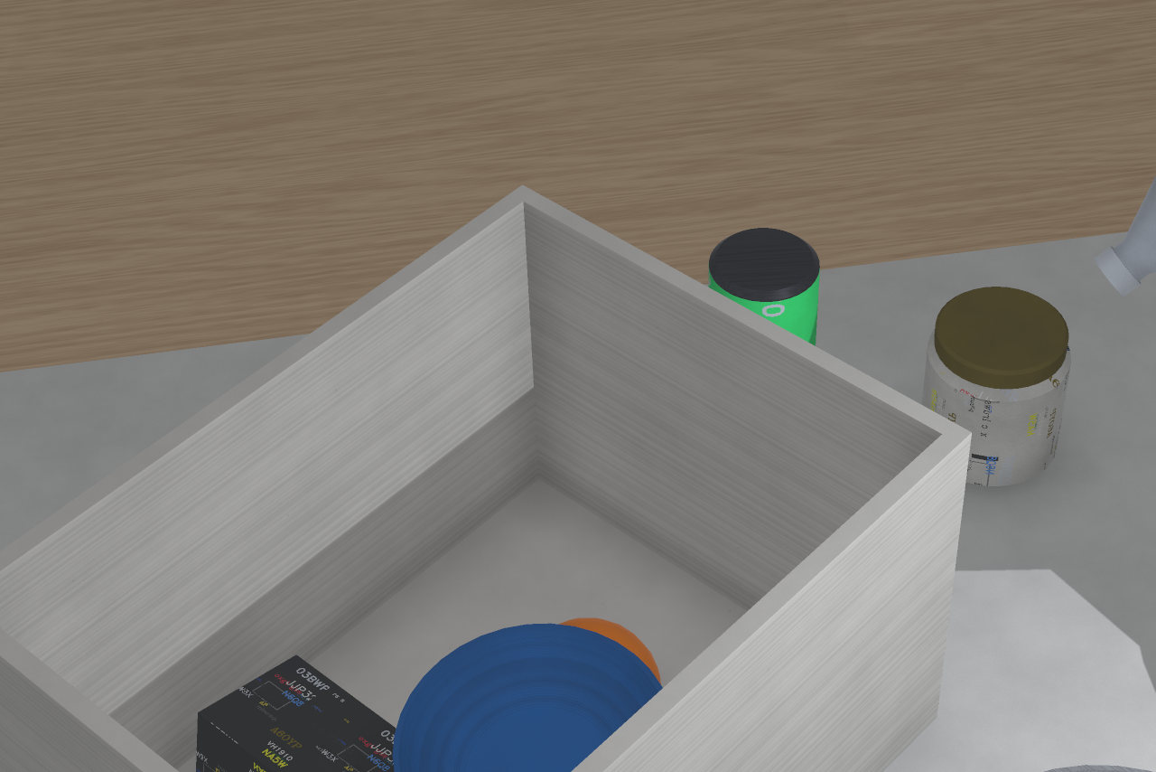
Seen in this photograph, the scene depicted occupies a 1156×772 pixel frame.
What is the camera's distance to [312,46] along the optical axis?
3.265 m

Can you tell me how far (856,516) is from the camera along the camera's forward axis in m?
1.102

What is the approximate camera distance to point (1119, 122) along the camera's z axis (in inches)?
121.57

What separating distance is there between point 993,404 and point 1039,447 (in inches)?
2.12

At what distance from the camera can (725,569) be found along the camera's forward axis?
4.394 feet

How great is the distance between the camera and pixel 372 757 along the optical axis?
1.190m

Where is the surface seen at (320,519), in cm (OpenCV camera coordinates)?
(-14.0, 7.2, 127.1)

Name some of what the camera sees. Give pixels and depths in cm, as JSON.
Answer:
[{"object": "jar", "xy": [1001, 380], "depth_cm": 135.4}]

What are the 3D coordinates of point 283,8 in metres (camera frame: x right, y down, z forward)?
(-0.420, -0.537, 3.335)

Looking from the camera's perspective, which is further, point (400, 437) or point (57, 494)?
point (57, 494)

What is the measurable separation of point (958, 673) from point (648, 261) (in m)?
0.297

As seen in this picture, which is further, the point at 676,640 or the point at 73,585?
the point at 676,640

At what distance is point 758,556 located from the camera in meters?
1.309

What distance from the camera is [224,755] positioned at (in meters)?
1.200

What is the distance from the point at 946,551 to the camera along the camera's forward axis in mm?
1187

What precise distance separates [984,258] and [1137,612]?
0.318 meters

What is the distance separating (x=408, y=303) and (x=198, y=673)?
227 mm
